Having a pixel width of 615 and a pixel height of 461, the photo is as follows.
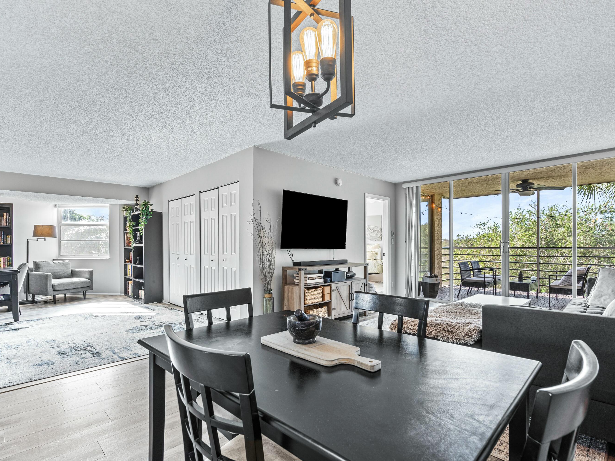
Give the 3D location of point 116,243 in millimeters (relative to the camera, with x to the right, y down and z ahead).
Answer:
(-4471, 307, 8029)

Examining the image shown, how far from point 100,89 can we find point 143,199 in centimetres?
495

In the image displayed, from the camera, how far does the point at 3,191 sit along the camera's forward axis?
5.78 m

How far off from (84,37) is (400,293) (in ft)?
20.4

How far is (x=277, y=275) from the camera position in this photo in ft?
15.7

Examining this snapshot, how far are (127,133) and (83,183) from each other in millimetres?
3485

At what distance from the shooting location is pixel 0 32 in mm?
2076

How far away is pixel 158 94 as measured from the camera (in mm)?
2936

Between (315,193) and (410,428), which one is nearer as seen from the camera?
(410,428)

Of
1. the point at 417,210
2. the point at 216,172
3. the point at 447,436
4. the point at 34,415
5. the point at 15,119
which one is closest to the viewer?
the point at 447,436

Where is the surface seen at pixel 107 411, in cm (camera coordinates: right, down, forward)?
(-139, 126, 239)

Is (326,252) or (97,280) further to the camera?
(97,280)

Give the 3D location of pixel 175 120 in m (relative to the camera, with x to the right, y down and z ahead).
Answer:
(-1.36, -1.15, 3.54)

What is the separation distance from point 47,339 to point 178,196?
118 inches

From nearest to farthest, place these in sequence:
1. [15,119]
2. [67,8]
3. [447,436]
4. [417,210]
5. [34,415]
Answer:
1. [447,436]
2. [67,8]
3. [34,415]
4. [15,119]
5. [417,210]

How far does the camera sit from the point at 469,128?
3.73 m

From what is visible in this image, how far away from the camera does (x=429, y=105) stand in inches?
123

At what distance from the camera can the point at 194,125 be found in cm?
368

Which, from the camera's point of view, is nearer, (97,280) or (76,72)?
(76,72)

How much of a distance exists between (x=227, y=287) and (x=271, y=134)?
231 centimetres

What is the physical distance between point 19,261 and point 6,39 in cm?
674

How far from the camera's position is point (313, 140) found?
14.0 feet

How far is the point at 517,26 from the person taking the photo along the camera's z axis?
1987 mm
